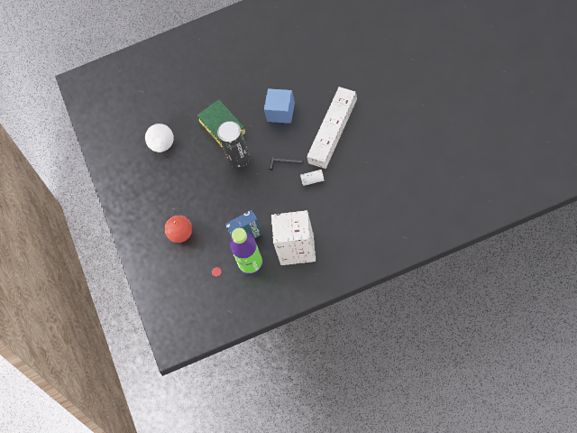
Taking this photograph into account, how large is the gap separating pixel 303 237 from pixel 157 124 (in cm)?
49.4

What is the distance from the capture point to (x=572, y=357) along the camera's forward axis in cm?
280.3

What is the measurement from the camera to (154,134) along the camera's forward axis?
2470 millimetres

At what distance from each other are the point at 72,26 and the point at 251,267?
4.999ft

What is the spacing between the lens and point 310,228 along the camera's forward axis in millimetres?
2306

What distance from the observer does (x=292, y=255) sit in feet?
7.588

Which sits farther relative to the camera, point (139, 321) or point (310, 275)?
point (139, 321)

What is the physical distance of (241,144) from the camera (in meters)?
2.397

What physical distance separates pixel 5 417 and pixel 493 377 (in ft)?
4.408

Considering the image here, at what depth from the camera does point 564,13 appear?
2546mm

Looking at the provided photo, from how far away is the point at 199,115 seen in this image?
2.520m

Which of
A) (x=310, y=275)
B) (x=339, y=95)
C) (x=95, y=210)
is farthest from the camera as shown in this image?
(x=95, y=210)

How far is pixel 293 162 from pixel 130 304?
83.1 centimetres

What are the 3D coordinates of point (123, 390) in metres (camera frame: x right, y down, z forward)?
(-0.456, 0.481, 2.925)

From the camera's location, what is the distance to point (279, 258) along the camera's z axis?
2.321 m

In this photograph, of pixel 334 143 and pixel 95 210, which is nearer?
pixel 334 143

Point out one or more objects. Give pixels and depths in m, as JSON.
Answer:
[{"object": "cube", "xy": [279, 105], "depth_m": 2.469}, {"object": "can", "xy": [233, 143], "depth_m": 2.374}]

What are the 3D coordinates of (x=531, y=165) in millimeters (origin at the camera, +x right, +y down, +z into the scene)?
(549, -115, 2384)
